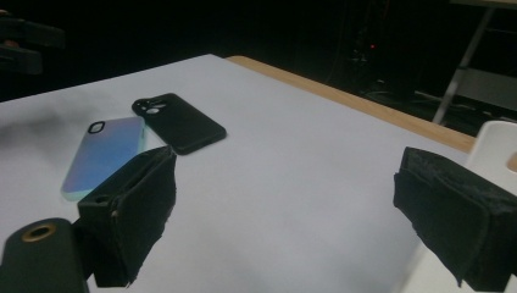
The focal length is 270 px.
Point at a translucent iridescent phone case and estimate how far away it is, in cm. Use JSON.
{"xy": [104, 155], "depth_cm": 31.5}
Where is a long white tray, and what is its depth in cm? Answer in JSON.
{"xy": [496, 143], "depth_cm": 23.4}
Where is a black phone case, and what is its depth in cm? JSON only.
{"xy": [178, 122], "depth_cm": 38.2}
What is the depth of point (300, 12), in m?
1.52
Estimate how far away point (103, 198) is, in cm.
6.2
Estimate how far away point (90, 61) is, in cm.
111.3
